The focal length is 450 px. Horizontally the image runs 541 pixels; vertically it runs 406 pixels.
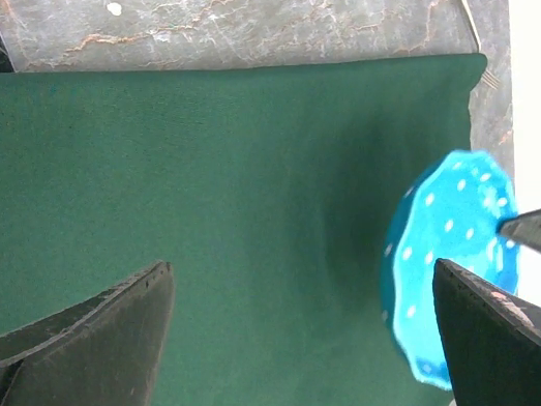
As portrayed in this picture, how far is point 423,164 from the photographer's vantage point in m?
0.483

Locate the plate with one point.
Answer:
[426, 307]

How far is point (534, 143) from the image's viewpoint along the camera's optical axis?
27.99 inches

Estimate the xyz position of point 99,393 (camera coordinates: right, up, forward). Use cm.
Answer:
(-3.7, -4.1, 9.8)

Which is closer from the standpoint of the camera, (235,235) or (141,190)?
(141,190)

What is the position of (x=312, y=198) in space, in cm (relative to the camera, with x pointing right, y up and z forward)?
(3.5, 0.4, 36.1)

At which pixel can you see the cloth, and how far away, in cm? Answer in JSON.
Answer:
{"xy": [120, 170], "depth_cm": 24.5}

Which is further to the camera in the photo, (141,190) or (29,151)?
(141,190)

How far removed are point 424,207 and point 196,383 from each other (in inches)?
8.20

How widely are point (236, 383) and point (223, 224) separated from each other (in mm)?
115

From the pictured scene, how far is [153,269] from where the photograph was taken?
5.42 inches

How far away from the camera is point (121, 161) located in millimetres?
243

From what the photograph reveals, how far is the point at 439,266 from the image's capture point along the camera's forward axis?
0.450ft

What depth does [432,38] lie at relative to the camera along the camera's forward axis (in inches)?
19.60

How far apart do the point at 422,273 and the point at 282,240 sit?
111 millimetres

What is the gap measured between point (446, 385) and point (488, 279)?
0.387ft

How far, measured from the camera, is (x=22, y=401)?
0.073m

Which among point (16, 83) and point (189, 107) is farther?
point (189, 107)

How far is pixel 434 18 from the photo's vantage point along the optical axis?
0.501 metres
